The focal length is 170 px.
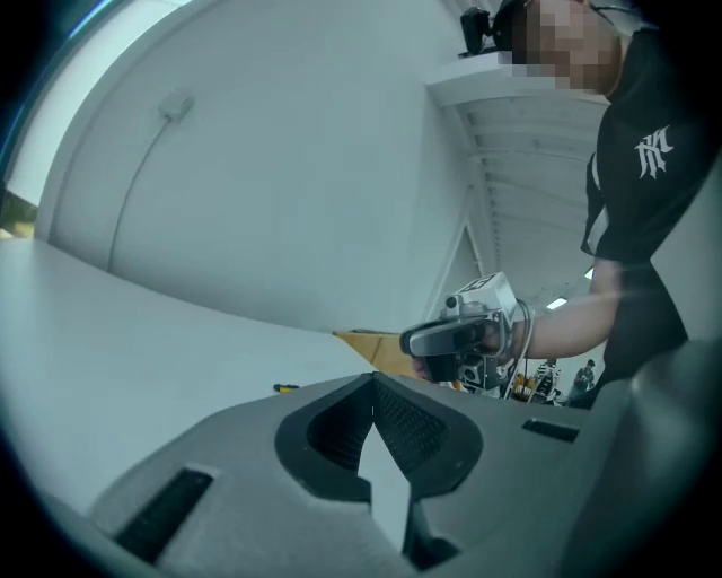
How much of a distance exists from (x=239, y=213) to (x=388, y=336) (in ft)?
3.329

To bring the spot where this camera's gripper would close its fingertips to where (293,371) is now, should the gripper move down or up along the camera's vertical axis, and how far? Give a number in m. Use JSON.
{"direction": "down", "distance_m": 0.134}

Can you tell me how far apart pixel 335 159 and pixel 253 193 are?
1.178ft

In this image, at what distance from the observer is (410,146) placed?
800mm

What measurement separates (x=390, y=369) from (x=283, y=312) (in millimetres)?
917

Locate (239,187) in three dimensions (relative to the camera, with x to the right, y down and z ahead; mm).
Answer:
(-403, -327, 429)

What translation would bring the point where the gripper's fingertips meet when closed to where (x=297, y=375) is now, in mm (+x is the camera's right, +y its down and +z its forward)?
(-156, 138, 227)

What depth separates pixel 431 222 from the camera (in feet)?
3.839

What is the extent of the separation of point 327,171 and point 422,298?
121.0cm

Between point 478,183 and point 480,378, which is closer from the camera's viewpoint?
point 480,378

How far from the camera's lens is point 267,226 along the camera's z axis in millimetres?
537

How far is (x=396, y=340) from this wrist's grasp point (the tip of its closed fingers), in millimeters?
1110

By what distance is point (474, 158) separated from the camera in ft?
3.690

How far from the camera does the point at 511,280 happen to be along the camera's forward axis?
3.152 meters

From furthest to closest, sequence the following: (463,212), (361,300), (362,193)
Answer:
1. (463,212)
2. (361,300)
3. (362,193)

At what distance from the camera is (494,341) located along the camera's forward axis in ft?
0.600

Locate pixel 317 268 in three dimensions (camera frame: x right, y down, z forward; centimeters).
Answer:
(-20.4, -9.1, 72.2)

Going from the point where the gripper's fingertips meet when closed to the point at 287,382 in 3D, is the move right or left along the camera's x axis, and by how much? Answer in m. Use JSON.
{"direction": "left", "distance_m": 0.165}

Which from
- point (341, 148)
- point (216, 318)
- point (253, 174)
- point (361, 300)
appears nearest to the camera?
point (216, 318)

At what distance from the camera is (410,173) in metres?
0.874

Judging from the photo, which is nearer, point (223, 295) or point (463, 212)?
point (223, 295)

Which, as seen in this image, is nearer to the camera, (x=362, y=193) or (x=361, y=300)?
(x=362, y=193)

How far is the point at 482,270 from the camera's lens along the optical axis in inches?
119.09

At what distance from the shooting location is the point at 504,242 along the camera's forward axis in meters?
2.219

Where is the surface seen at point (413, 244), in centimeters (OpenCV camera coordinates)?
(33.2, -30.2, 110.6)

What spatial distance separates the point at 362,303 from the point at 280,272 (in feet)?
1.627

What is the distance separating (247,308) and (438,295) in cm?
154.2
